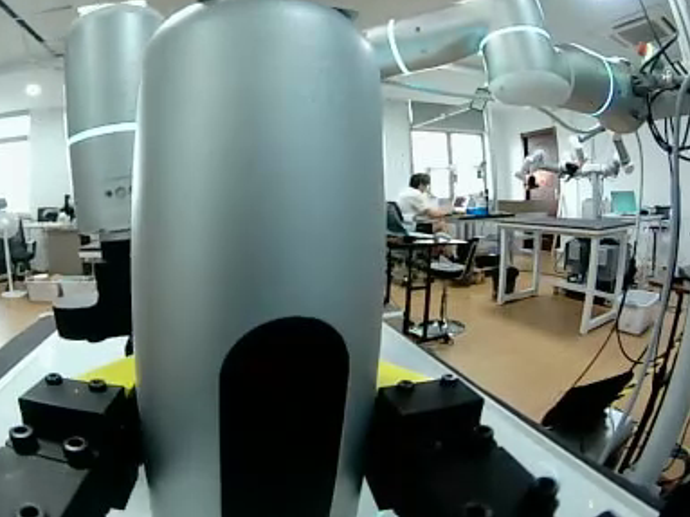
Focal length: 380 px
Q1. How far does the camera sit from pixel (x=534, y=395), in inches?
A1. roughly 67.6 inches

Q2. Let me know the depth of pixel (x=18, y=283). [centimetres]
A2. roughly 316.4 centimetres

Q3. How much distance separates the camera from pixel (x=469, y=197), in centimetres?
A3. roughly 449.1 centimetres

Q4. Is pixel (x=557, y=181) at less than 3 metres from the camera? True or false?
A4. false

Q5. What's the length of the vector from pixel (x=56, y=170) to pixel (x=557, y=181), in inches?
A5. roughly 301.1 inches

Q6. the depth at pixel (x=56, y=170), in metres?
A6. roughly 4.022 metres

